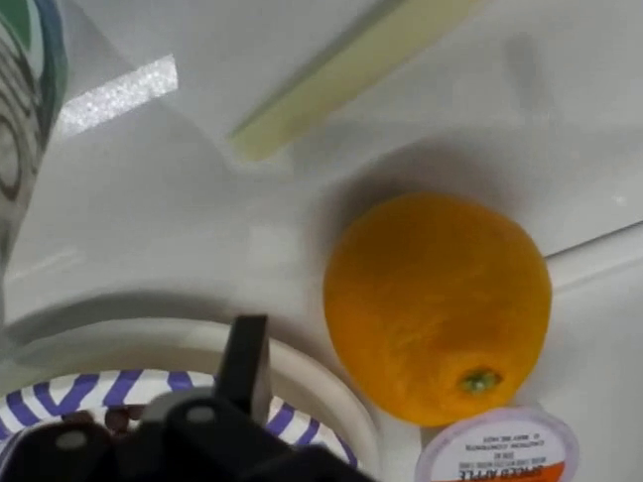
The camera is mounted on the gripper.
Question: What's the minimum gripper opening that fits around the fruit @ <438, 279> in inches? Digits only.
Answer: 2.3

